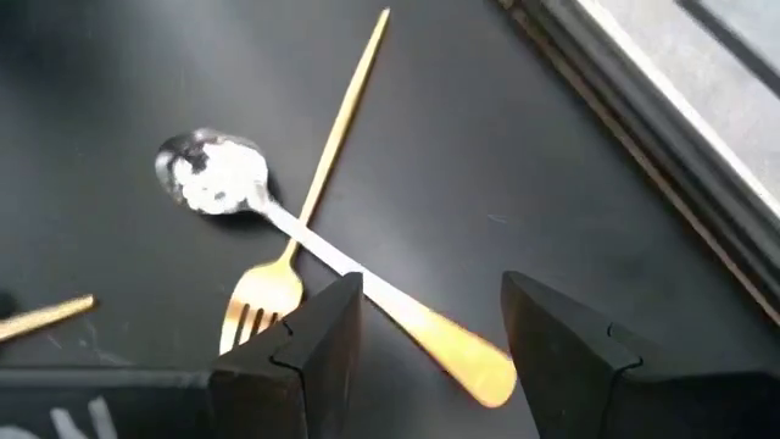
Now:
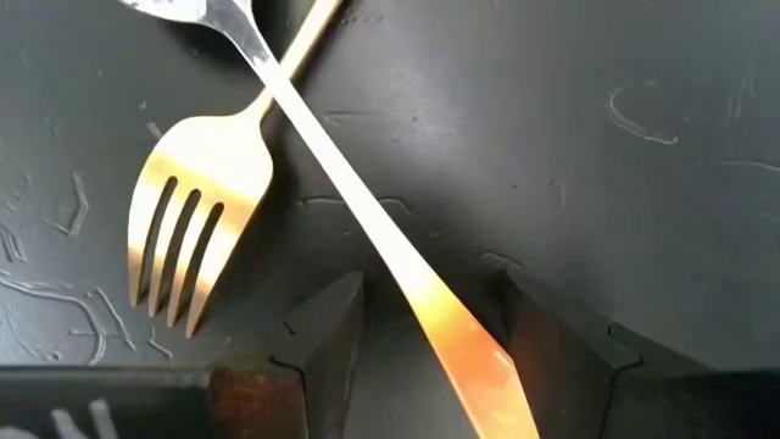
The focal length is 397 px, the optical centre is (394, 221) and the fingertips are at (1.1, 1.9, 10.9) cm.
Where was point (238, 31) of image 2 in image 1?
[267, 208]
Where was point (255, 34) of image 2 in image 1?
[278, 209]
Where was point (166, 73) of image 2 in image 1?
[226, 250]
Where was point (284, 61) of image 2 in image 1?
[301, 217]
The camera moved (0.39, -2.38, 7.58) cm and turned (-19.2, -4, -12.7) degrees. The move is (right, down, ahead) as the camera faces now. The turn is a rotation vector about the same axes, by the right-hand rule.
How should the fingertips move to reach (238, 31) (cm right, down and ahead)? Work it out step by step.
Match in image 1: (267, 208)
Lens distortion: small
Corrected for the turn = (267, 208) rotated by (19.2, 4, 12.7) degrees = (310, 43)
Shift in x = 310 - 238 = 72 px
Pixels from centre = 310 - 394 = -84 px
Depth = (focal length × move right - pixels from centre × move ahead) / shift = (397 × 0.39 - (-84) × 7.58) / 72 = (154.83 - (-636.72)) / 72 = 791.55 / 72 = 11.0 cm
Right of the camera = (x - centre x) × depth / focal length = (238 - 394) × 11.0 / 397 = -4.3 cm
Down from the camera = (y - centre y) × depth / focal length = (31 - 221) × 11.0 / 397 = -5.3 cm
From the fingertips = (right, down, depth) - fingertips = (-4.3, -5.3, 11.0) - (1.1, 1.9, 10.9) = (-5.4, -7.2, 0.1) cm
Is that point where the fingertips would close? no
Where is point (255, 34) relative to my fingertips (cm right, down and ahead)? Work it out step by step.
Match in image 1: (278, 209)
Lens distortion: small
Corrected for the turn = (278, 209) rotated by (19.2, 4, 12.7) degrees = (321, 47)
Shift in x = 321 - 255 = 66 px
Pixels from centre = 321 - 394 = -73 px
Depth = (focal length × move right - pixels from centre × move ahead) / shift = (397 × 0.39 - (-73) × 7.58) / 66 = (154.83 - (-553.34)) / 66 = 708.17 / 66 = 10.7 cm
Right of the camera = (x - centre x) × depth / focal length = (255 - 394) × 10.7 / 397 = -3.7 cm
Down from the camera = (y - centre y) × depth / focal length = (34 - 221) × 10.7 / 397 = -5.0 cm
From the fingertips = (right, down, depth) - fingertips = (-3.7, -5.0, 10.7) - (1.1, 1.9, 10.9) = (-4.8, -6.9, -0.2) cm
Is that point where the fingertips would close? no
